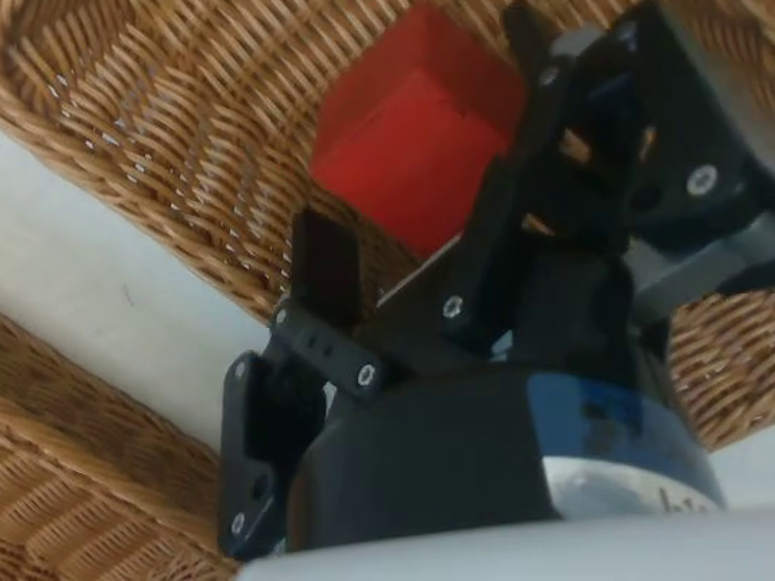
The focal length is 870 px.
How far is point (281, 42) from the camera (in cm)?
28.9
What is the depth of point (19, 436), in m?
0.355
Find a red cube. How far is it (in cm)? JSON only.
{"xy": [416, 121], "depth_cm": 24.2}
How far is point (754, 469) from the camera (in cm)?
42.5
